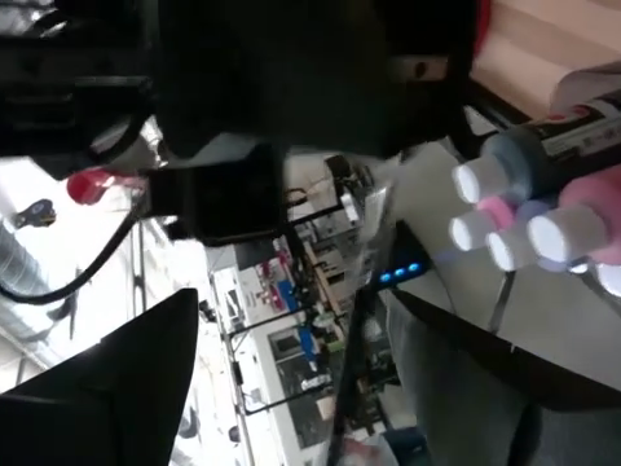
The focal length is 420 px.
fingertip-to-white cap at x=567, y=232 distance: 176 mm.
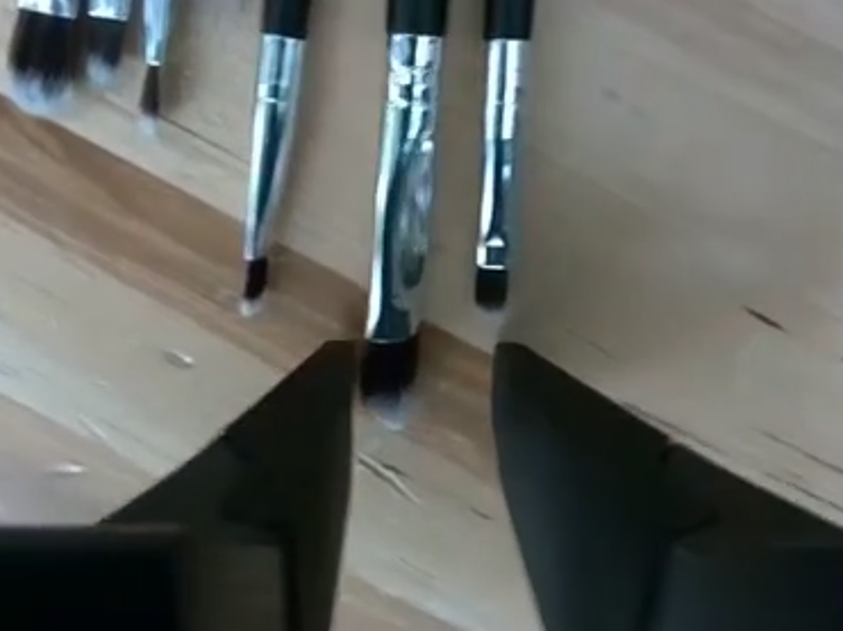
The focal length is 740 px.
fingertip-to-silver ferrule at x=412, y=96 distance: 43 mm.
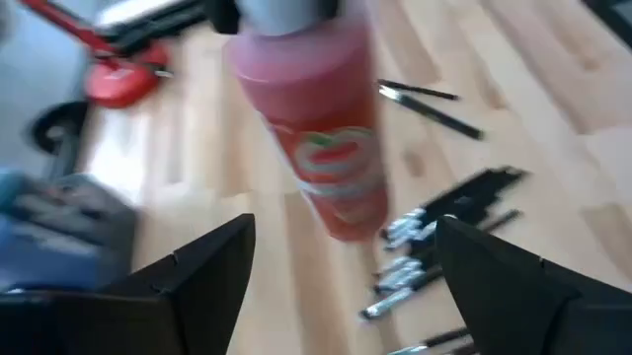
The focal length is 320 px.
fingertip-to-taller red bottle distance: 61 mm.
